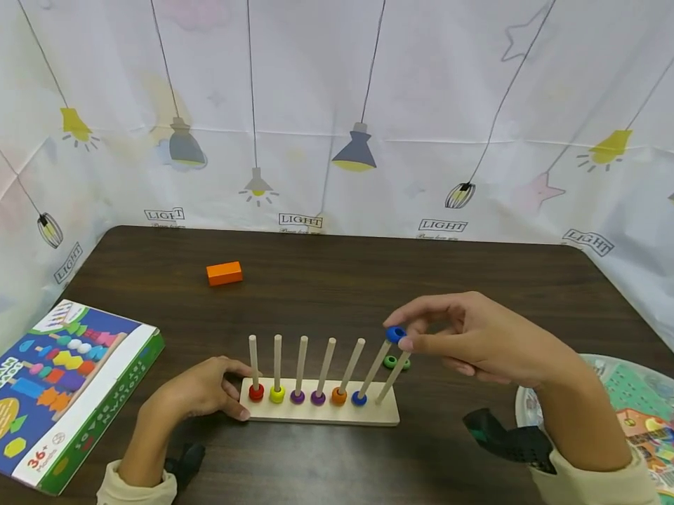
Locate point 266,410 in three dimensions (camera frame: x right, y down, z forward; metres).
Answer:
(-0.092, 0.229, 0.442)

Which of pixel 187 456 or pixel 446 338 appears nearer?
pixel 446 338

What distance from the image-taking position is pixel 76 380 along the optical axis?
1.306 ft

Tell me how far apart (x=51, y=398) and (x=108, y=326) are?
11.7 cm

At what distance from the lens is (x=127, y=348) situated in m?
0.435

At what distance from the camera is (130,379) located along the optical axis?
0.436 metres

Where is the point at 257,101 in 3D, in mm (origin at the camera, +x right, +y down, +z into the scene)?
(-124, -260, 523)

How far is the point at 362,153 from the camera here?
0.588 m

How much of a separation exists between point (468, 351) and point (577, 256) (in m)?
0.638

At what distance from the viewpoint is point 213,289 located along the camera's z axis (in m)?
0.603

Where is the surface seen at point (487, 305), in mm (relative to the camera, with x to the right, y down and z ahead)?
(124, 50, 312)

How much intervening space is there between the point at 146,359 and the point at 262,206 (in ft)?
1.248

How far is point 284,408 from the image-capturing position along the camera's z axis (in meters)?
0.447

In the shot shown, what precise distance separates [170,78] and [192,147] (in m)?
0.124

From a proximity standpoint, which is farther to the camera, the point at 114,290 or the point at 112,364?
the point at 114,290

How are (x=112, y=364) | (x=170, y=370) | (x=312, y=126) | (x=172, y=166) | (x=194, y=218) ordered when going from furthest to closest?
(x=194, y=218) > (x=172, y=166) > (x=312, y=126) > (x=170, y=370) > (x=112, y=364)

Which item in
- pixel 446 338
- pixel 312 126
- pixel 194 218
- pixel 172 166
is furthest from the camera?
pixel 194 218

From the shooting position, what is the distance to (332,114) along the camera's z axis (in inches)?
21.49

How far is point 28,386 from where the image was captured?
385 mm

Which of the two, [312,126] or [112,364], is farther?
[312,126]

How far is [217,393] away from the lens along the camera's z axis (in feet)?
1.264

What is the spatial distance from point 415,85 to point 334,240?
1.291ft

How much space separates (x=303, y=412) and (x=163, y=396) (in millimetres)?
186
